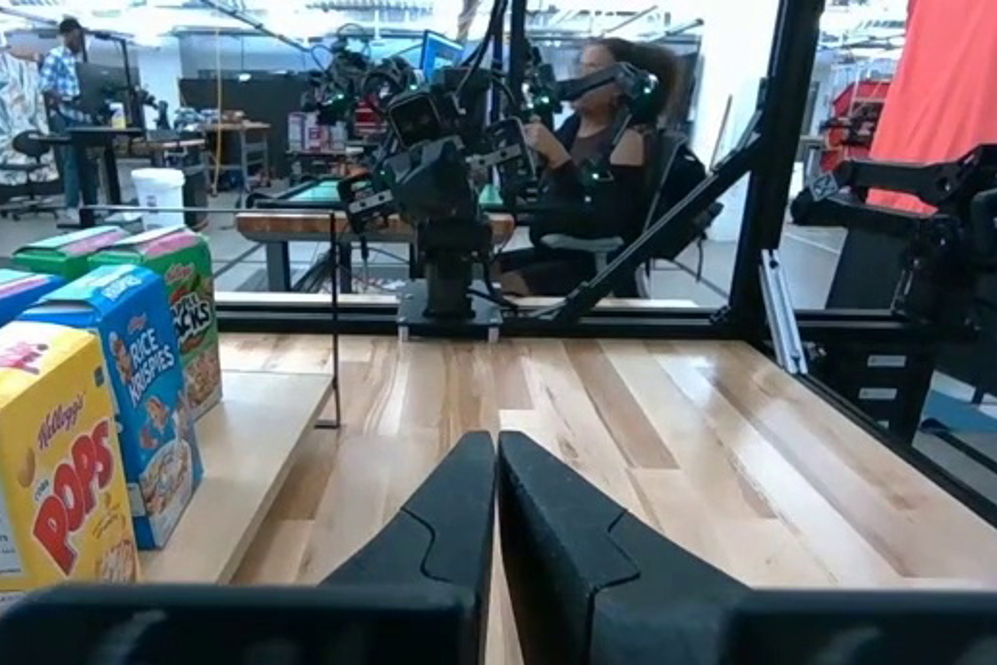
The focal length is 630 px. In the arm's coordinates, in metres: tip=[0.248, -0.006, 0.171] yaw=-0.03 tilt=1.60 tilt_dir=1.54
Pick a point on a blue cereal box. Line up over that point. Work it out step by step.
Blue cereal box: pixel (116, 302)
Going straight down, the gripper lands: below the image
Error right in the image: about -0.158 m
Error up in the image: about 0.176 m
Image right, in the arm's axes = (cos(yaw), sin(yaw)) = (cos(-0.03), sin(-0.03)) = (1.000, -0.030)
Image up, in the arm's axes = (-sin(yaw), cos(yaw)) = (0.030, 1.000)
Move = error right * image right + error up * image up = -0.158 * (1.000, -0.030) + 0.176 * (0.030, 1.000) = (-0.153, 0.181) m
Target = tip + move = (0.248, -0.006) + (-0.153, 0.181) = (0.095, 0.175) m
Length of the move = sqrt((-0.153)^2 + 0.181^2) = 0.237 m
Lined up to begin with (within 0.02 m)? 0.237 >= 0.02, so no
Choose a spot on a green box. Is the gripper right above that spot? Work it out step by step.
Green box: pixel (167, 250)
Going straight down, the gripper lands: below the image
Error right in the image: about -0.186 m
Error up in the image: about 0.296 m
Image right, in the arm's axes = (cos(yaw), sin(yaw)) = (cos(-0.03), sin(-0.03)) = (1.000, -0.030)
Image up, in the arm's axes = (-sin(yaw), cos(yaw)) = (0.030, 1.000)
Move = error right * image right + error up * image up = -0.186 * (1.000, -0.030) + 0.296 * (0.030, 1.000) = (-0.177, 0.302) m
Target = tip + move = (0.248, -0.006) + (-0.177, 0.302) = (0.071, 0.296) m
Length of the move = sqrt((-0.177)^2 + 0.302^2) = 0.350 m
Lined up (within 0.02 m)? 0.350 >= 0.02, so no
